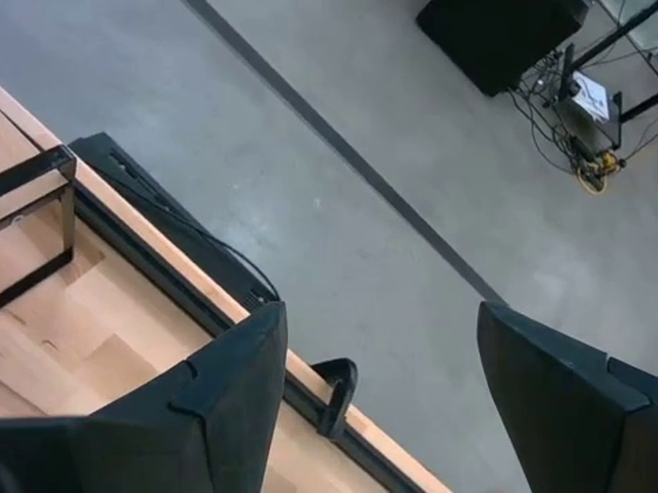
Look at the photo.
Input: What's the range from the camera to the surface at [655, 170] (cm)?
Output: around 314.6 cm
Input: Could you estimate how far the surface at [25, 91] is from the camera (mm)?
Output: around 1260 mm
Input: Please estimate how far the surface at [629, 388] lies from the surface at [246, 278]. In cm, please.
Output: around 82.1 cm
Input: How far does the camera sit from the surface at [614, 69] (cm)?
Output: around 320.0 cm
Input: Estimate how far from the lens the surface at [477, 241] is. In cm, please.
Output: around 194.3 cm
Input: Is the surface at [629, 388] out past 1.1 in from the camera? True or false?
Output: true
